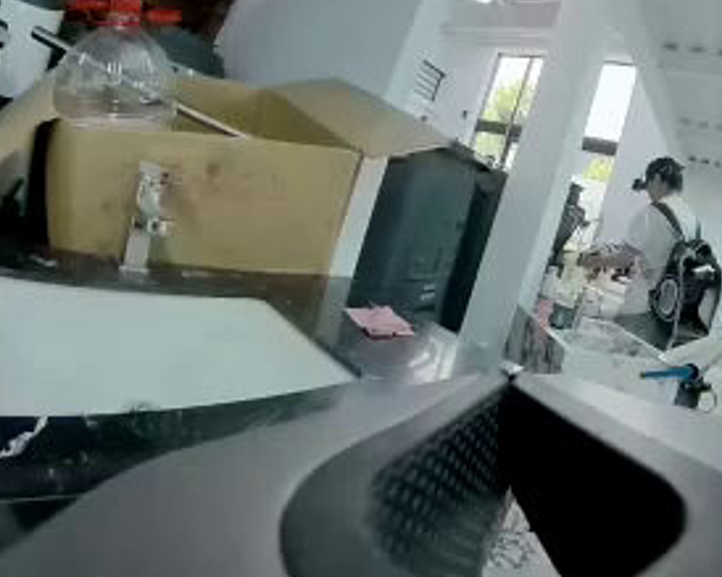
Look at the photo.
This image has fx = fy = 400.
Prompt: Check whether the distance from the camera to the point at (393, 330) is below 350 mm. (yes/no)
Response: No

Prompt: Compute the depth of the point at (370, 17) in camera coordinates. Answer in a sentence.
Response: Judging by eye, the point at (370, 17) is 1154 mm from the camera.

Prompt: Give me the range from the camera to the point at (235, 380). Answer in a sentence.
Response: The point at (235, 380) appears at a camera distance of 500 mm.

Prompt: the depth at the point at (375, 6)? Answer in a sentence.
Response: In camera coordinates, the point at (375, 6) has a depth of 1139 mm.

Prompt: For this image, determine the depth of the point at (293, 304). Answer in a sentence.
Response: The depth of the point at (293, 304) is 738 mm.

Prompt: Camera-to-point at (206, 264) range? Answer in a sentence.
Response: The point at (206, 264) lies at roughly 767 mm from the camera.

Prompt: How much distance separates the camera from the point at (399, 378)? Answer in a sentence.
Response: The point at (399, 378) lies at roughly 577 mm from the camera.

